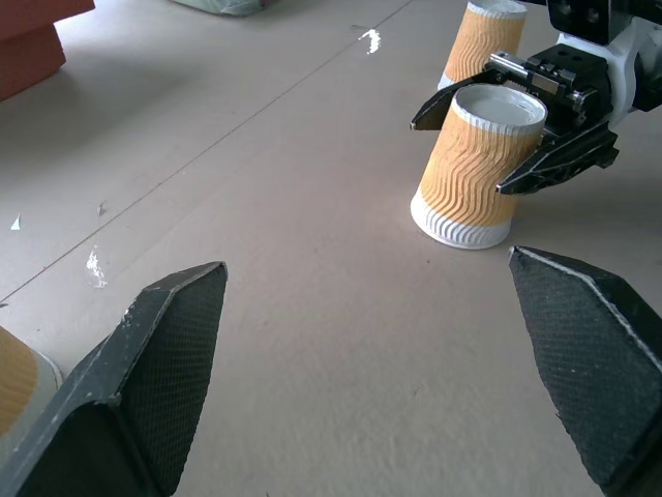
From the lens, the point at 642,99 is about 0.257 m away.
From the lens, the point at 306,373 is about 0.205 m away.
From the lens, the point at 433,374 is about 0.207 m away.
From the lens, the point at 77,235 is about 0.265 m away.
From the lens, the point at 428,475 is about 0.174 m away.
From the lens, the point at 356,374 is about 0.206 m away.
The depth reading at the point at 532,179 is 0.227 m.
